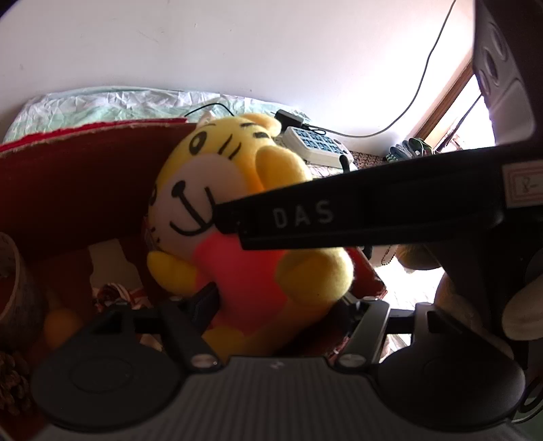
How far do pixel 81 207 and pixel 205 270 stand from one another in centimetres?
12.2

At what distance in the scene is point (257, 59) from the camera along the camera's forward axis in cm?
52.5

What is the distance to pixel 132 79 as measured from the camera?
0.40m

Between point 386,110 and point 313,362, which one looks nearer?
point 313,362

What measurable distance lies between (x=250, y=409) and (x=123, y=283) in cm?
16.0

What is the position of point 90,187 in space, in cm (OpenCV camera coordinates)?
(-14.3, -2.9, 15.0)

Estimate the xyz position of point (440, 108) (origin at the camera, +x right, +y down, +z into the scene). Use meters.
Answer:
(0.948, -0.696, 1.151)

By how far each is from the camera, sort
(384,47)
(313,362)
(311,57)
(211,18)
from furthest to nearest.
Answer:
(384,47)
(311,57)
(211,18)
(313,362)

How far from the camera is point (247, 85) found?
576 mm

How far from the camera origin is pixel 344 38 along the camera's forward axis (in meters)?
0.57

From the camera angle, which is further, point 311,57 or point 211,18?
point 311,57

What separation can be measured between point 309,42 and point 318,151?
1.118 feet

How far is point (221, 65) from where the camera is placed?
0.49 m

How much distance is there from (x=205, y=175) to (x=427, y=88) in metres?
1.30

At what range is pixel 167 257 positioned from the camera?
0.15 m

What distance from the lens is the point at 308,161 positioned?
1.637 feet

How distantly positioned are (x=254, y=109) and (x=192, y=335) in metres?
0.58

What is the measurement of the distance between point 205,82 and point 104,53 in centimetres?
25.6

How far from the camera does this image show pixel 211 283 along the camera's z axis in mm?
134

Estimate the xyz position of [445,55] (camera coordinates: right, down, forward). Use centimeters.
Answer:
(79.4, -81.7, 80.2)

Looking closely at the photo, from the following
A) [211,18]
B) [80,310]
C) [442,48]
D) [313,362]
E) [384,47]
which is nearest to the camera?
[313,362]

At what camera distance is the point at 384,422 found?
0.04 metres
